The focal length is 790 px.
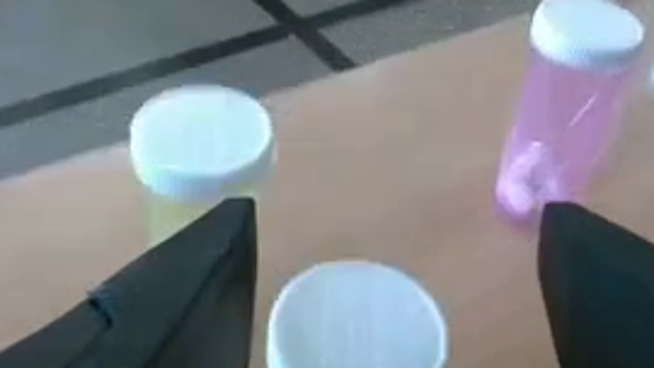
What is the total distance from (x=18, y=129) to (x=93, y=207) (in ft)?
5.019

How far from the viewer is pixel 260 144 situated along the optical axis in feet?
0.487

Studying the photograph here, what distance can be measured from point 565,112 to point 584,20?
0.078 feet

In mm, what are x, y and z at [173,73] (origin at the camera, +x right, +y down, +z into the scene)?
(-359, -259, 1822)

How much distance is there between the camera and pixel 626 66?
0.630 ft

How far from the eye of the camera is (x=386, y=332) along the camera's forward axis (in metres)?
0.118

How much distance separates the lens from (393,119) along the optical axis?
0.254 meters

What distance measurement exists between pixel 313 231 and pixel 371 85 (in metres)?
0.075

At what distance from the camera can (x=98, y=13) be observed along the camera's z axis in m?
1.991

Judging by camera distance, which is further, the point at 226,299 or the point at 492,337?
the point at 492,337

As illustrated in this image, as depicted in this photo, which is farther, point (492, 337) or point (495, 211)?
point (495, 211)

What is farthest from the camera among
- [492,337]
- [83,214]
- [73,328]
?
[83,214]

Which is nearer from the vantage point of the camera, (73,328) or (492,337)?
(73,328)

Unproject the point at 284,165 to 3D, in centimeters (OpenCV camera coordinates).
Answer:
(-1.2, -0.6, 23.2)

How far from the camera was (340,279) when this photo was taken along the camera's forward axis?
124 mm

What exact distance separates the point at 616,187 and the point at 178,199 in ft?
0.480

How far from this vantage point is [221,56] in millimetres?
1893

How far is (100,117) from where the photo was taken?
65.89 inches

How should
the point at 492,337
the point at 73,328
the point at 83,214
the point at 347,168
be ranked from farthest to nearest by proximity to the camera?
1. the point at 347,168
2. the point at 83,214
3. the point at 492,337
4. the point at 73,328

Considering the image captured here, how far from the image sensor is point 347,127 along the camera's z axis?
24.9 centimetres

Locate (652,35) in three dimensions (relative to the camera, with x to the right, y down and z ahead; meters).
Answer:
(0.130, -0.059, 0.305)

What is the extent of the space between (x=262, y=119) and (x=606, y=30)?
0.095 metres

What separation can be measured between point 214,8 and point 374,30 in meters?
0.429
